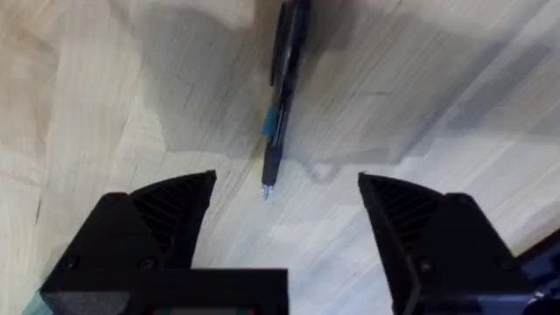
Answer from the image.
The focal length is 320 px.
(1) As seen in the photo, which lies farther from the camera: the point at x=122, y=188 or the point at x=100, y=242?
Solution: Farther: the point at x=122, y=188
(2) What depth would a depth sensor at the camera report for the point at x=463, y=55?
Solution: 18.8 cm from the camera.
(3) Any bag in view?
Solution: nope
(4) Locate a dark pen with one point.
Solution: x=282, y=96
